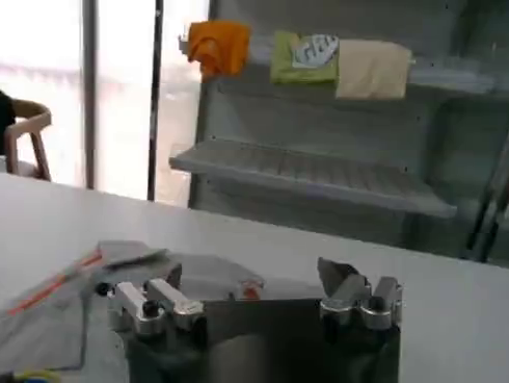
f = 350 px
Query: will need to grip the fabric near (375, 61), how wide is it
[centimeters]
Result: 18.8 centimeters.
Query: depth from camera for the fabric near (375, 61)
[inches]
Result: 37.5 inches.
